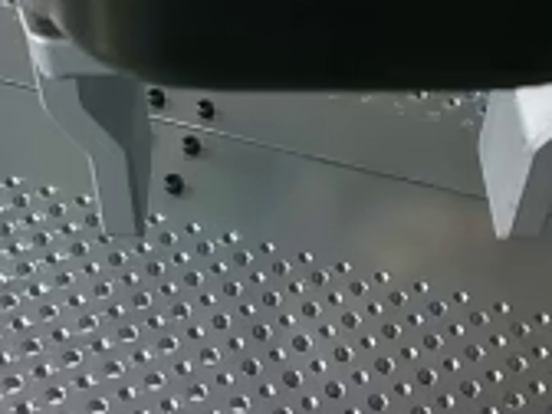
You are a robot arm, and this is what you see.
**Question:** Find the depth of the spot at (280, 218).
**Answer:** It's about 52.4 cm away.

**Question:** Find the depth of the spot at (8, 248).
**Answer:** It's about 49.5 cm away.

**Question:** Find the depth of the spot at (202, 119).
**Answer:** It's about 56.5 cm away.

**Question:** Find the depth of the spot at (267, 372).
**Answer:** It's about 46.4 cm away.

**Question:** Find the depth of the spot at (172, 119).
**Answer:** It's about 56.3 cm away.

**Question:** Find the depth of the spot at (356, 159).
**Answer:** It's about 55.6 cm away.

